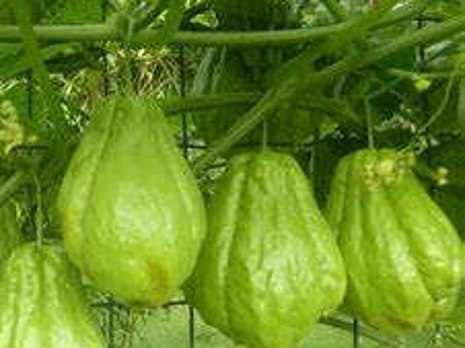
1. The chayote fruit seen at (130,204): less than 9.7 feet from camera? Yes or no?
Yes.
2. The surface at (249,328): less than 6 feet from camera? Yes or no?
Yes.
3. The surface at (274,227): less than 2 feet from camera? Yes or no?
No.
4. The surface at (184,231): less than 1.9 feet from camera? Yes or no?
No.
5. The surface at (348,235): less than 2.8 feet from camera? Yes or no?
No.
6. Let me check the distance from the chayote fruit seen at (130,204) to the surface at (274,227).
0.5 feet.
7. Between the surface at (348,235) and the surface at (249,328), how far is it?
0.4 feet.
